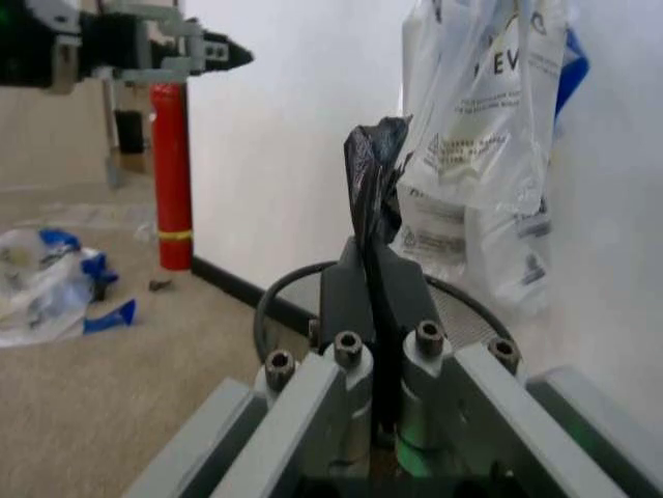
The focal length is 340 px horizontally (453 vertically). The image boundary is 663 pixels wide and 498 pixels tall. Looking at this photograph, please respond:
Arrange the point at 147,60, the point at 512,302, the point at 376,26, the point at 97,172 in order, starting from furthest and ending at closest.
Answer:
the point at 97,172
the point at 376,26
the point at 512,302
the point at 147,60

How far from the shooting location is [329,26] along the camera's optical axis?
0.649m

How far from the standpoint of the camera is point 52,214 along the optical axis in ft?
4.457

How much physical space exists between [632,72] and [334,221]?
48.8 centimetres

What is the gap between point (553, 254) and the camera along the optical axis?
501 millimetres

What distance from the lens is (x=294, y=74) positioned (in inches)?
27.95

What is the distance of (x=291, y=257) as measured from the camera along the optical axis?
79.1 cm

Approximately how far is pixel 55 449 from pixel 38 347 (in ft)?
0.893

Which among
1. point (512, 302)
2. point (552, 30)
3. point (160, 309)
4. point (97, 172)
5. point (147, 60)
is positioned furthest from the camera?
point (97, 172)

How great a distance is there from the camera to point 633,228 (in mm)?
447

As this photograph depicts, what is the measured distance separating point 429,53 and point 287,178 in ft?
1.203

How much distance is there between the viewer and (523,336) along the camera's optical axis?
0.539m

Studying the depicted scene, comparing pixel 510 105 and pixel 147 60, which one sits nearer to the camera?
pixel 147 60

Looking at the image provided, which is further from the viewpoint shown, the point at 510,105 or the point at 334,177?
the point at 334,177

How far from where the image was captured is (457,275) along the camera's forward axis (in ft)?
1.782

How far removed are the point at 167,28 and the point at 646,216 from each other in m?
0.577

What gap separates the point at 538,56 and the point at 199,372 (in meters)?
0.671

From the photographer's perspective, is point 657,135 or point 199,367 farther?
point 199,367

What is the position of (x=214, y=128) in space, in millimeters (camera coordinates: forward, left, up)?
(874, 292, 239)

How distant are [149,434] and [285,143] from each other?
19.37 inches

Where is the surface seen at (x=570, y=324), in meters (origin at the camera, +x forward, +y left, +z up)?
(0.503, -0.368, -0.083)

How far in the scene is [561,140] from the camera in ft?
1.557

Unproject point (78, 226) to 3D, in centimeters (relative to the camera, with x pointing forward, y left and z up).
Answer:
(127.4, 95.0, 6.9)
